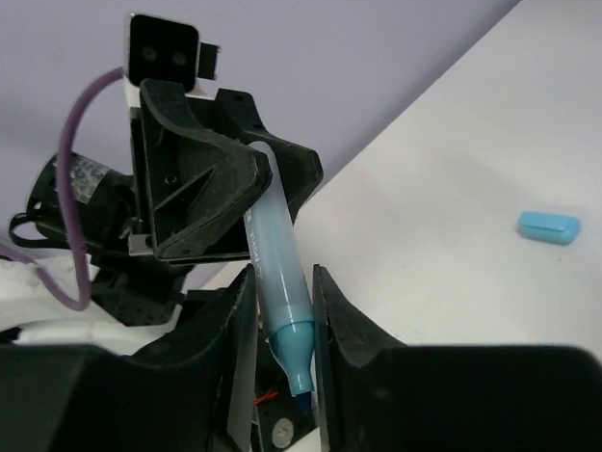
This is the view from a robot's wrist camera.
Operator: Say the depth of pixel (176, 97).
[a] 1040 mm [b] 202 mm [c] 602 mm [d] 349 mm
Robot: [b] 202 mm
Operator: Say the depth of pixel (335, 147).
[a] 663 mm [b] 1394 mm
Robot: [a] 663 mm
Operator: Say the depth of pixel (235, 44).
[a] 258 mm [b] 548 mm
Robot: [b] 548 mm
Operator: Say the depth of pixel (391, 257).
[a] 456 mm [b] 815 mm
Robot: [a] 456 mm
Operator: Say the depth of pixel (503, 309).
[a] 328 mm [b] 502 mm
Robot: [a] 328 mm
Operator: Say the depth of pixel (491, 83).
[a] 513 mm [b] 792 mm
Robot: [a] 513 mm
